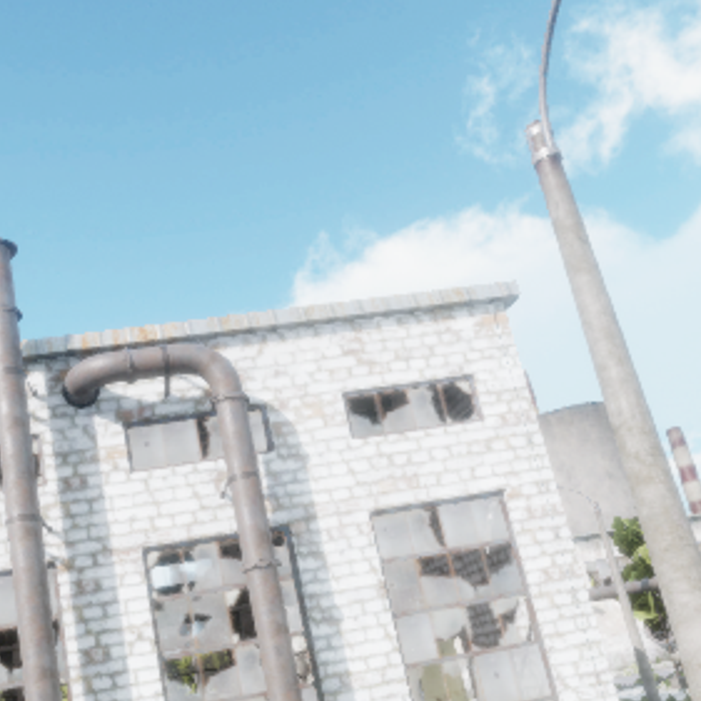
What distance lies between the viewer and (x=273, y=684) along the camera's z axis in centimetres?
1280

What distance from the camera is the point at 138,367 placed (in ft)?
47.9

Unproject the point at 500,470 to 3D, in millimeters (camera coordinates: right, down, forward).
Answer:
(2982, 2576, 16670)

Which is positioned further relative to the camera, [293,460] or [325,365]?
[325,365]

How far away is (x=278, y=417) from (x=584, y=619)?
7207mm

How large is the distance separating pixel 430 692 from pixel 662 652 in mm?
39190

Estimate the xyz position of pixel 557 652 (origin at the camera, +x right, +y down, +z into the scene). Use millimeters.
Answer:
(3943, 5912, 15353)

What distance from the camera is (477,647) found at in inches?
809

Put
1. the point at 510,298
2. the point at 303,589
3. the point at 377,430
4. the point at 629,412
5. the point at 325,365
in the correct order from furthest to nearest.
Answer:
1. the point at 377,430
2. the point at 510,298
3. the point at 325,365
4. the point at 303,589
5. the point at 629,412

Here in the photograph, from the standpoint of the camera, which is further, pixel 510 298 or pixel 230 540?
pixel 510 298

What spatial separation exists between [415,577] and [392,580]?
7.81 feet

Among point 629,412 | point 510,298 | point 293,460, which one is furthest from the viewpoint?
point 510,298

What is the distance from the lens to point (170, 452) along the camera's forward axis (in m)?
24.6

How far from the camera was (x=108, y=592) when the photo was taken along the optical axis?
13898 mm

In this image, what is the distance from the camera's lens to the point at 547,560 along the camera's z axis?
634 inches

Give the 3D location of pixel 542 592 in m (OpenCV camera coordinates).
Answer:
(3.72, 4.86, 15.79)

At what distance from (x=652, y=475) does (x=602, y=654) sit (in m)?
9.75

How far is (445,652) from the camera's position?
2797 cm

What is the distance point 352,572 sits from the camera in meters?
15.1

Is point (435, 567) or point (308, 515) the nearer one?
point (308, 515)

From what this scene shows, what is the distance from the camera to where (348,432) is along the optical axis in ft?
53.4

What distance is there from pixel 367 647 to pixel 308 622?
121 centimetres

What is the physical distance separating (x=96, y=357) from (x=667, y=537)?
10621mm
